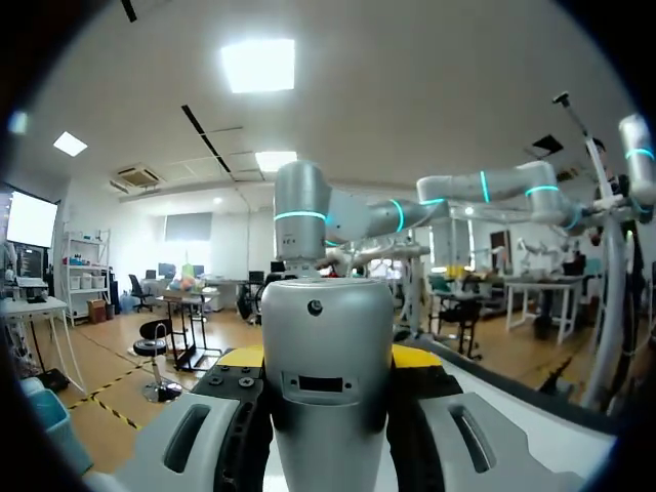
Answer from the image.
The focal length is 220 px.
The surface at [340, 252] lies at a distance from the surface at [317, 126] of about 5ft.
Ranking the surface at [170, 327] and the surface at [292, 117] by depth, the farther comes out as the surface at [292, 117].
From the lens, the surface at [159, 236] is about 13ft away.
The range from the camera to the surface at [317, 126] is 7ft.
